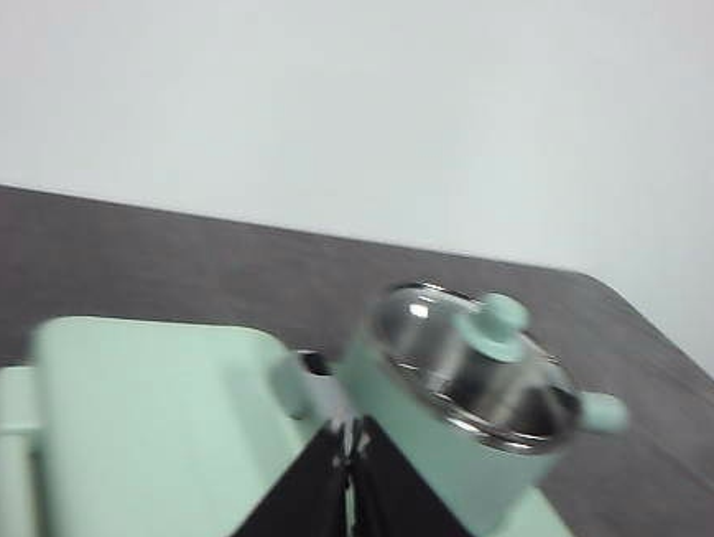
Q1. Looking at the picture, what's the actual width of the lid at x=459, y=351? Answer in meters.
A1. 0.141 meters

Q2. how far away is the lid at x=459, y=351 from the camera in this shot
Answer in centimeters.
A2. 47.6 centimeters

